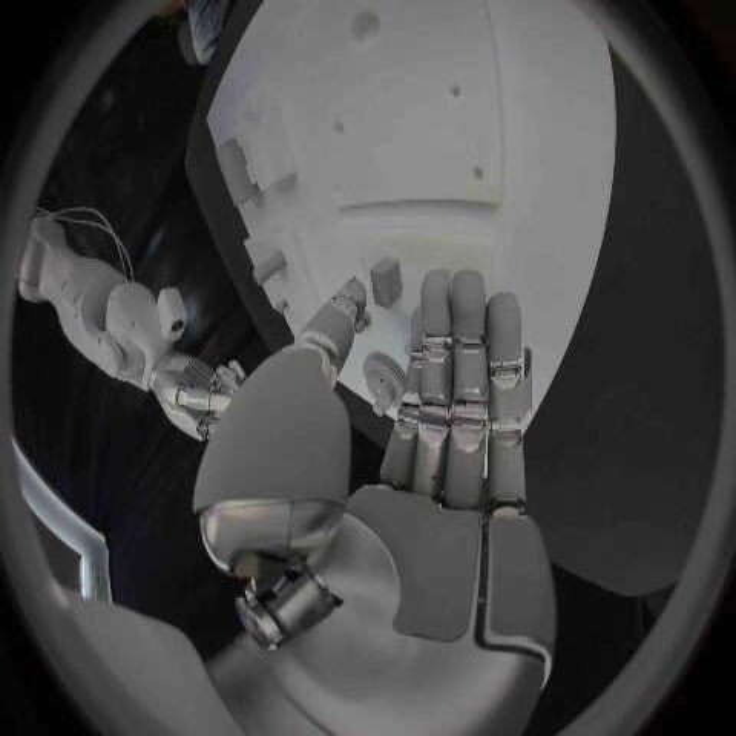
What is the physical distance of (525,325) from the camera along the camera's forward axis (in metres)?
0.097

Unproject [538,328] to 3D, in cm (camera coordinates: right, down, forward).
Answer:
(9.2, -1.8, 9.2)

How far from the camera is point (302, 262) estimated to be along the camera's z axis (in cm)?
19.6

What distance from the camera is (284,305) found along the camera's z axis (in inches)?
10.52

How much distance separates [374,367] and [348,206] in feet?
0.403

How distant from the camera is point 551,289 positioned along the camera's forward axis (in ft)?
0.253

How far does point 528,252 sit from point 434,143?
0.059 meters

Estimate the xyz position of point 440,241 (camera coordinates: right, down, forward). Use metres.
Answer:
(0.038, -0.055, 0.101)

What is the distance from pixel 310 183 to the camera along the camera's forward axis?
0.136 metres

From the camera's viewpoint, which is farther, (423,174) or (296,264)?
(296,264)

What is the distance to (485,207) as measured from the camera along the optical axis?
7.9 cm

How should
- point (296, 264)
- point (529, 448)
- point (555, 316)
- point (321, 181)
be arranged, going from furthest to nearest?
point (296, 264) → point (529, 448) → point (321, 181) → point (555, 316)

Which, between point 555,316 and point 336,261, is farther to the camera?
point 336,261

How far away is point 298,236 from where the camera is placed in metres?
0.183

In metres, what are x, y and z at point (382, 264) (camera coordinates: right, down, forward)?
(0.008, -0.052, 0.125)

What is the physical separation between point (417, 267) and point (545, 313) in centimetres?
7.5

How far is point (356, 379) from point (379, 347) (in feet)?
0.324

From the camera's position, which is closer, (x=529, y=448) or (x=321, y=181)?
(x=321, y=181)

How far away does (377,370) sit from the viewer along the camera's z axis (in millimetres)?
210

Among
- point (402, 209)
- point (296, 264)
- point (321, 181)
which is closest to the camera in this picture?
point (402, 209)

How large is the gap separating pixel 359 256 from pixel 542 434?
0.190 meters

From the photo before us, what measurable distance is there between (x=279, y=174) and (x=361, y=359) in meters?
0.176

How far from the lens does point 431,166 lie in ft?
0.259
